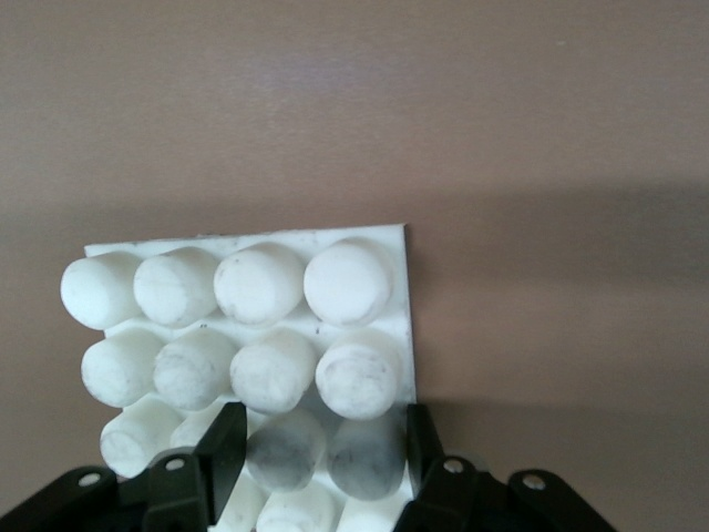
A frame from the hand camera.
Depth estimate for the spot at pixel x=270, y=371, please. I need it in cm. A rough figure will do. Number only. 14
how much further back is the spot at pixel x=327, y=418 compared to the spot at pixel x=511, y=52
I need it in cm. A rough figure will do. Number only. 3
What's the as-the-crow-flies distance from the spot at pixel x=511, y=52 to the spot at pixel x=125, y=153 (cm)? A rough figure will do. Number only. 14
